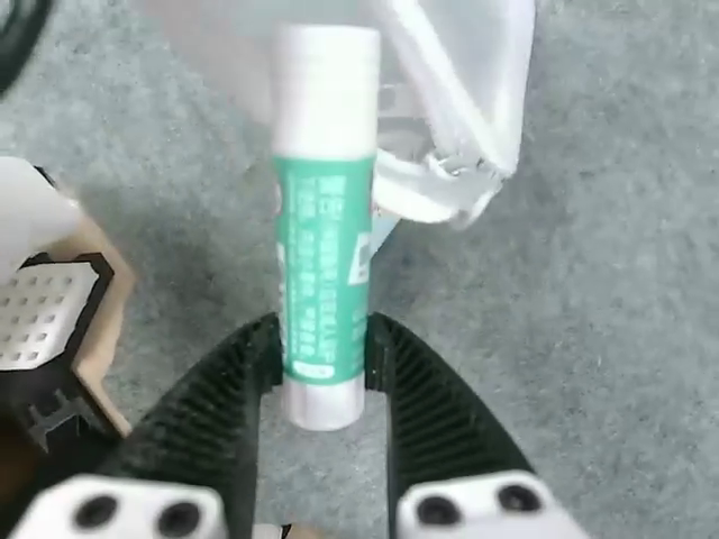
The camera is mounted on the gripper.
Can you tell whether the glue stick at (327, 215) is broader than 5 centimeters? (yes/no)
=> No
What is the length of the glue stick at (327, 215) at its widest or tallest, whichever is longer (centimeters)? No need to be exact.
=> 9
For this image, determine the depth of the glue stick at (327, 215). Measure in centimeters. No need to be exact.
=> 11
